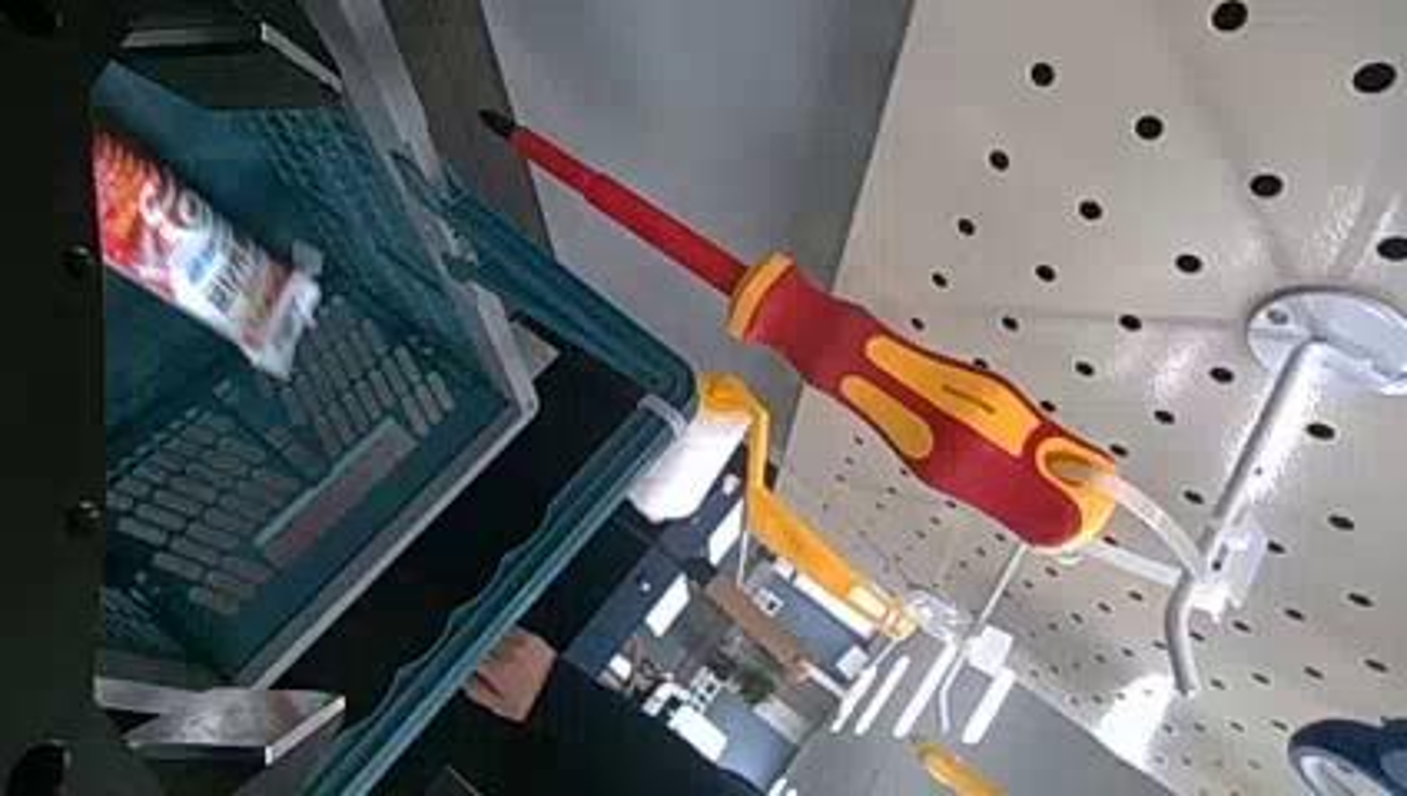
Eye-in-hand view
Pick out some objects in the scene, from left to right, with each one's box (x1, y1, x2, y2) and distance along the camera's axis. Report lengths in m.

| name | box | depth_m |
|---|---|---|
| red yellow screwdriver | [481, 109, 1115, 551] | 0.159 |
| yellow tool | [700, 375, 916, 640] | 0.334 |
| metal pegboard hook | [1165, 289, 1407, 696] | 0.176 |

